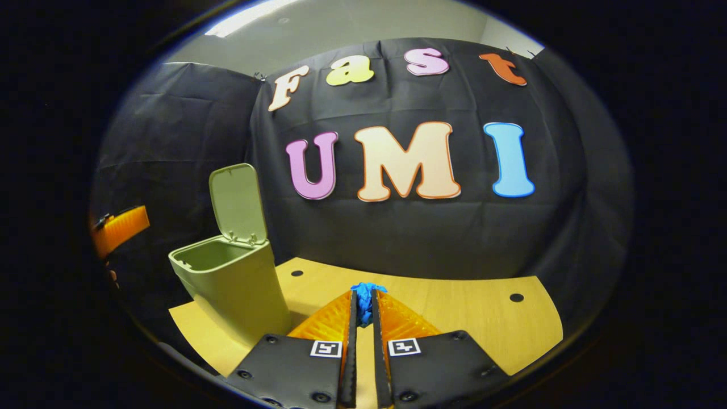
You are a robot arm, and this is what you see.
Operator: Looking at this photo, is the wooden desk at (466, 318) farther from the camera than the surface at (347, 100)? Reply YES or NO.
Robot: NO
